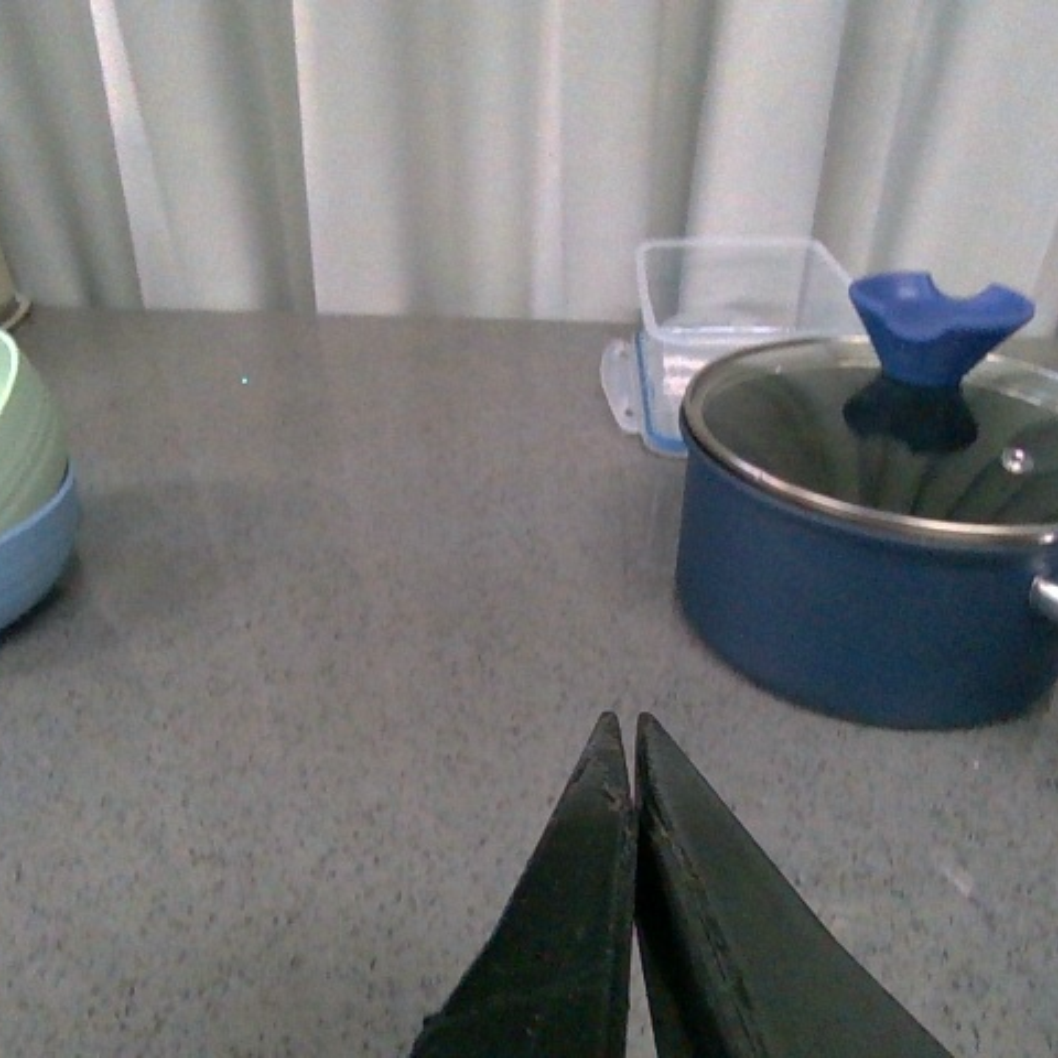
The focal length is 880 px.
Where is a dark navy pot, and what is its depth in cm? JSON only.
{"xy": [918, 541], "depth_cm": 26.5}
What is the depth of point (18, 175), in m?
0.69
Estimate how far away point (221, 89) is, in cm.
64.9
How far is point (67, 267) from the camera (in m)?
0.73
